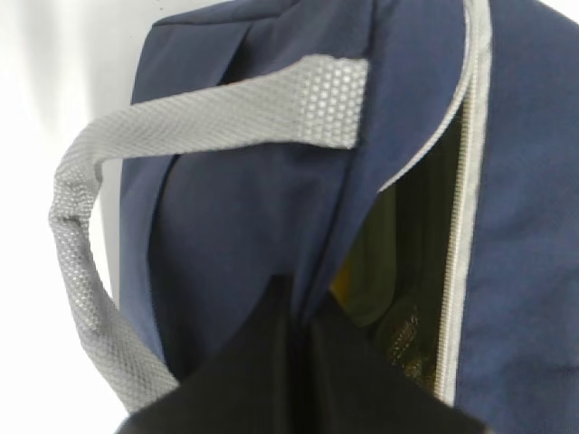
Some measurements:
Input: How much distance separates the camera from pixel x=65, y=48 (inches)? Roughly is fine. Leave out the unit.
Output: 11
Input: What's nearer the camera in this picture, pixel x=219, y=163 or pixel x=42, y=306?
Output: pixel x=219, y=163
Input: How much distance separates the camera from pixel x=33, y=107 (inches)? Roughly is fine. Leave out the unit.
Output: 11
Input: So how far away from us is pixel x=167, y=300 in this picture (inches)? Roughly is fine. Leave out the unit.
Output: 5
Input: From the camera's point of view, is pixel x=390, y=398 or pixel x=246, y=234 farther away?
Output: pixel x=246, y=234
